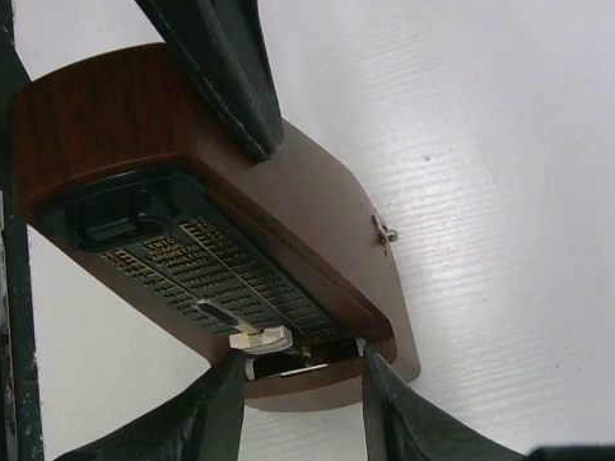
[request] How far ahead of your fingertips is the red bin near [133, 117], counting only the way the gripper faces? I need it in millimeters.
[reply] No red bin in view, so I can't say.
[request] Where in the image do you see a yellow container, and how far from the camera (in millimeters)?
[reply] The camera can't see the yellow container from here.
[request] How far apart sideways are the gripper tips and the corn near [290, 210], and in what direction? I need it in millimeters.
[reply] I can't spot any corn.
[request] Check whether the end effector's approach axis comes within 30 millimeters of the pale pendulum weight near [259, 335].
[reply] yes
